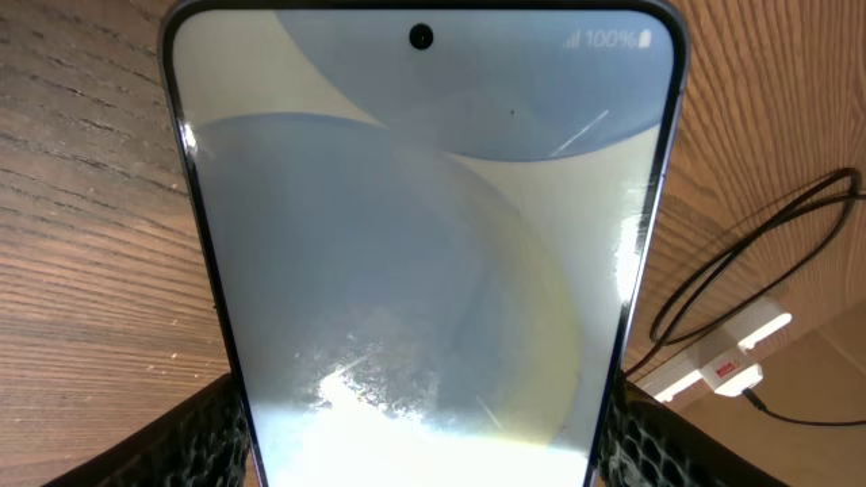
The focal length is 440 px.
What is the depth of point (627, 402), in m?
0.082
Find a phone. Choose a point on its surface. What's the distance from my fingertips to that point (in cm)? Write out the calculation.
Where the fingertips would meet: pixel (429, 400), depth ≈ 9.5 cm
Phone: pixel (425, 141), depth ≈ 6.5 cm
Forward = object depth - fingertip depth = 6.5 - 9.5 = -3.0 cm
Right of the fingertips ≈ 0.0 cm
Down from the fingertips ≈ -4.9 cm
Total distance = sqrt(forward^2 + right^2 + down^2) = sqrt((-3.0)^2 + 0.0^2 + (-4.9)^2) = 5.7 cm
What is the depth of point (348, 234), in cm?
7.1
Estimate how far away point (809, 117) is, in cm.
23.0
